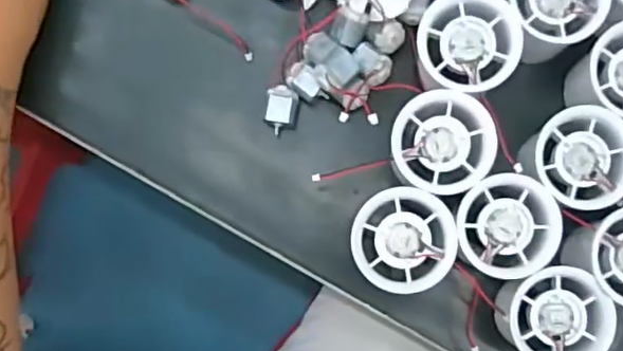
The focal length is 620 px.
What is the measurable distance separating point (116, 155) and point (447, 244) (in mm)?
216

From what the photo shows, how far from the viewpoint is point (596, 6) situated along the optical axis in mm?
347

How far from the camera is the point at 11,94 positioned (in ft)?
1.225

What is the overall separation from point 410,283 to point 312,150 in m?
0.110

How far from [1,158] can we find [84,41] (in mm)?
100

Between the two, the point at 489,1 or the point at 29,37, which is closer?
the point at 489,1

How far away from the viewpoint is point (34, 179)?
1.069 meters

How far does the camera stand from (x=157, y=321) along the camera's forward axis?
108.2 cm

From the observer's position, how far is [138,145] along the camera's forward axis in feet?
1.341

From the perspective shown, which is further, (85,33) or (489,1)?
(85,33)

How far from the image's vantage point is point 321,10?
399 mm

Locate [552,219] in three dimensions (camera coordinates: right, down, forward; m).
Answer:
(0.133, 0.024, 0.333)

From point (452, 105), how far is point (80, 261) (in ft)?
2.949

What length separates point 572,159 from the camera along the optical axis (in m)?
0.346

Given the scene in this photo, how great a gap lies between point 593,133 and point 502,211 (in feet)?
0.221

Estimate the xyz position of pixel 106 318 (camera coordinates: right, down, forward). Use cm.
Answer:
(-35.0, 24.9, 109.0)

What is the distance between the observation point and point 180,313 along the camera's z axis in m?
1.073

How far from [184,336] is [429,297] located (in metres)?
0.778

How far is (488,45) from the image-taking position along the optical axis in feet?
1.147

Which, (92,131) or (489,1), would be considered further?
(92,131)

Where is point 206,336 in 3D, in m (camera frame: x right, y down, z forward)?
(-0.175, 0.275, 1.058)
